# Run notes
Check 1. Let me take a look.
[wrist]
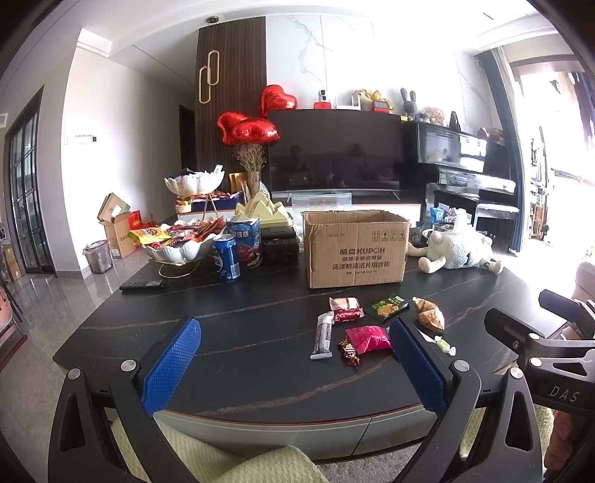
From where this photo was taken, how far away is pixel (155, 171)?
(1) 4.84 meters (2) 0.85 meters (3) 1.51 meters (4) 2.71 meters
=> (4) 2.71 meters
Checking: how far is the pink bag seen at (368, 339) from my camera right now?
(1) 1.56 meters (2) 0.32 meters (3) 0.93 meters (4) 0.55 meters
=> (2) 0.32 meters
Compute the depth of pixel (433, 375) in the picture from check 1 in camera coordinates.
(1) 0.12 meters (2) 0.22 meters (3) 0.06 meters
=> (3) 0.06 meters
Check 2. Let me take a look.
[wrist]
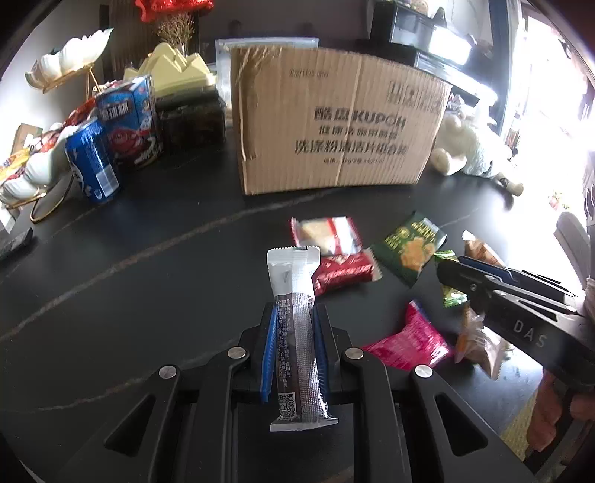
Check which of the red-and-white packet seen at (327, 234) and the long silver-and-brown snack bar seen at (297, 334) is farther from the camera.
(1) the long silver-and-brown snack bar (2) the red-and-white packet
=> (2) the red-and-white packet
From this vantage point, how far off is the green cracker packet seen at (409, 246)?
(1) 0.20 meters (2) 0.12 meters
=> (1) 0.20 meters
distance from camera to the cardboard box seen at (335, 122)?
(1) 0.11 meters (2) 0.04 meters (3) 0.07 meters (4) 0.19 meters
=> (4) 0.19 meters
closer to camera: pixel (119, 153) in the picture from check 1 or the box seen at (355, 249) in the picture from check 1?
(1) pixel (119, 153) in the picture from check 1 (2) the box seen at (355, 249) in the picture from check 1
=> (2) the box seen at (355, 249) in the picture from check 1
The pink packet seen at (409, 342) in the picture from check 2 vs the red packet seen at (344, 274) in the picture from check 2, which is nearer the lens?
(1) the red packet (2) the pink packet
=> (2) the pink packet
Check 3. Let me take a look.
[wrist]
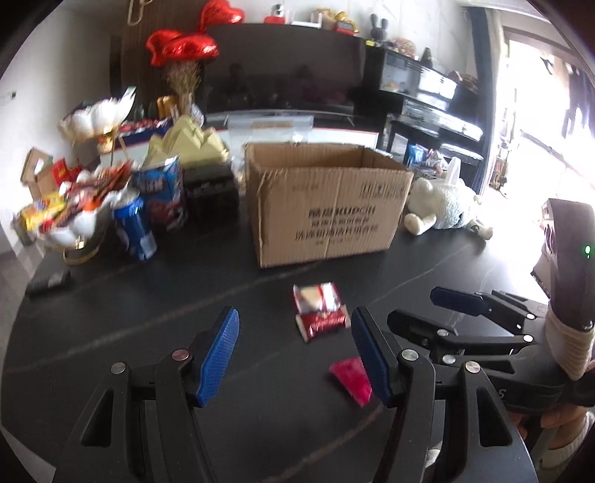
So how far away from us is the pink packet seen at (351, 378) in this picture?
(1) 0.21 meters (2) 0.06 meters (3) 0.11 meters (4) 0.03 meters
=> (1) 0.21 meters
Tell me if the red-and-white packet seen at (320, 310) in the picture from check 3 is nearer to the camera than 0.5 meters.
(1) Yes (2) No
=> (1) Yes
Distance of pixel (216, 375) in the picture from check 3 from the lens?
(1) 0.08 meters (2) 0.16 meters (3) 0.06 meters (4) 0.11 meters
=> (1) 0.08 meters
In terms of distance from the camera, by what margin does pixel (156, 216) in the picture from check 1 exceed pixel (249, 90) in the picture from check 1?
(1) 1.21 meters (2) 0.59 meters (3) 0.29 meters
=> (1) 1.21 meters
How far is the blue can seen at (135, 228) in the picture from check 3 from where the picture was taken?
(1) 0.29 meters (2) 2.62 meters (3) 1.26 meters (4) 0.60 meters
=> (1) 0.29 meters
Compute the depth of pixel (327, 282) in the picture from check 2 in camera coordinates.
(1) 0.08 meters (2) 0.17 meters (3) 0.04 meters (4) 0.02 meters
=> (2) 0.17 meters
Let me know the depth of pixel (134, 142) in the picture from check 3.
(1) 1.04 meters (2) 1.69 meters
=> (1) 1.04 meters
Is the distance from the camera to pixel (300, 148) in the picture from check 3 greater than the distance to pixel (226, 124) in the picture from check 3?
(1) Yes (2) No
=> (2) No
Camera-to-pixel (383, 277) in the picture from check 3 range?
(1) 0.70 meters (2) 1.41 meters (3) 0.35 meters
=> (3) 0.35 meters
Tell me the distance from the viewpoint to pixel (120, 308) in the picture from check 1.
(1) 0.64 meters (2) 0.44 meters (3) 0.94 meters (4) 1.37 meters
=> (2) 0.44 meters
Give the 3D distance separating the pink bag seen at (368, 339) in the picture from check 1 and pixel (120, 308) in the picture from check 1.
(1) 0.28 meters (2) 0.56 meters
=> (2) 0.56 meters
